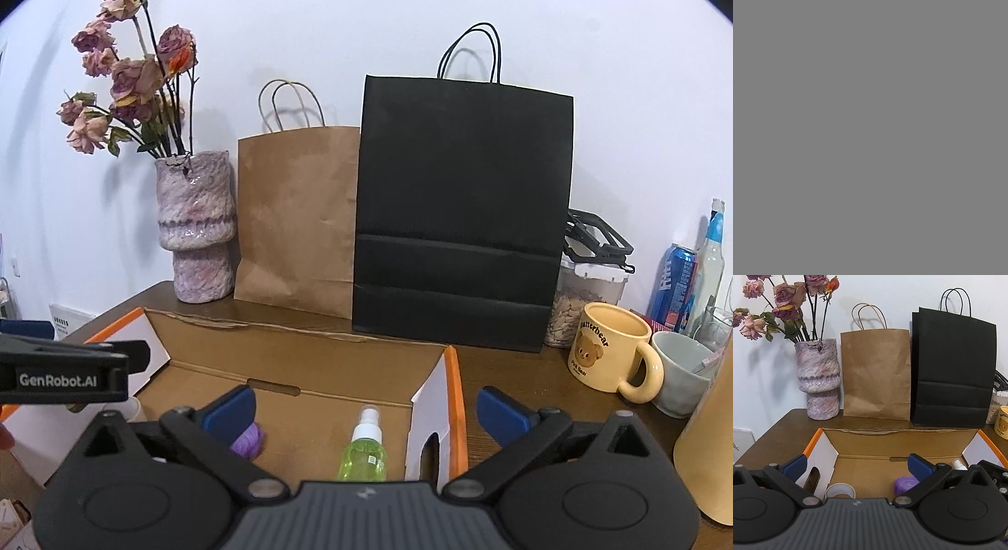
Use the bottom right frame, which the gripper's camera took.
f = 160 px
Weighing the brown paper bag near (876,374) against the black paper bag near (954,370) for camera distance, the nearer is the black paper bag.
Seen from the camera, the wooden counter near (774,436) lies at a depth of 387 millimetres.
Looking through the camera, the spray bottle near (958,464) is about 256 millimetres away.
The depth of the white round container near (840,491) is 219 millimetres.
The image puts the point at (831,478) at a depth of 265 millimetres.
